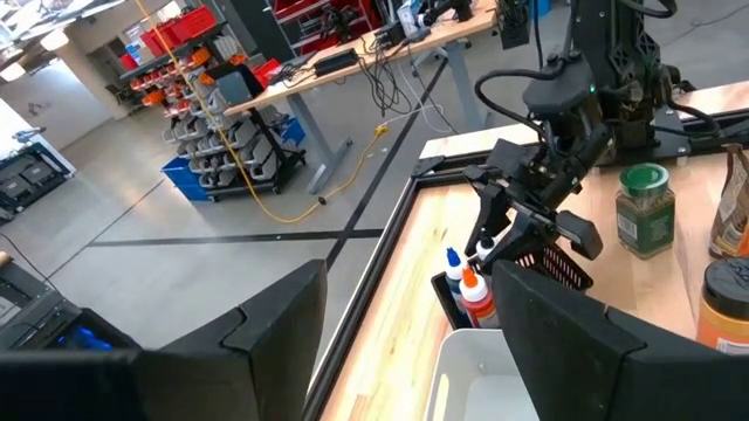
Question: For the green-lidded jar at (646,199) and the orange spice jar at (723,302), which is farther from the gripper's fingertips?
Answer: green-lidded jar

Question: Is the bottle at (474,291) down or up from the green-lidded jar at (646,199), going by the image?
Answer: down

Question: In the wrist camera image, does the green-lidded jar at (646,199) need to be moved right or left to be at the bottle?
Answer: left

